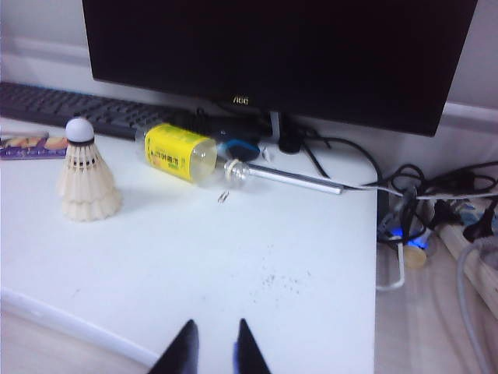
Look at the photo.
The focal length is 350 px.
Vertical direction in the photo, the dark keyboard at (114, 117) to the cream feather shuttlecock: down.
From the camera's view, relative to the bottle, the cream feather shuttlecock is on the left.
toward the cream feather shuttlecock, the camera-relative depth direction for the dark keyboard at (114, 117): closer
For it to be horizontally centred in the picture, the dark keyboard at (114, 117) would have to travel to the right.
